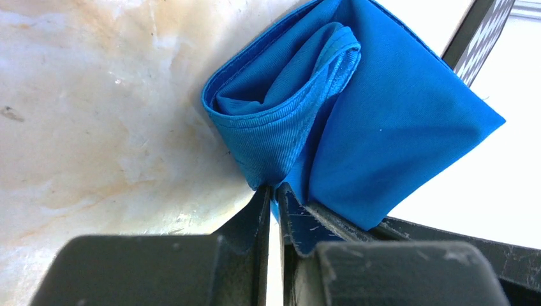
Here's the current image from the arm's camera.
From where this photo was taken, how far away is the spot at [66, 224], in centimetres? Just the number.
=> 8.2
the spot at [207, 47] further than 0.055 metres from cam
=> Yes.
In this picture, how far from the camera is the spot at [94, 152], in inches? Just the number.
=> 3.1
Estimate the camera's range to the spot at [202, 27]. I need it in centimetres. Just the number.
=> 8.7
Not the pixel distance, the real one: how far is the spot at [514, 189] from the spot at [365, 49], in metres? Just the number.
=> 0.815
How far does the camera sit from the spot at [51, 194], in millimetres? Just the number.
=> 75
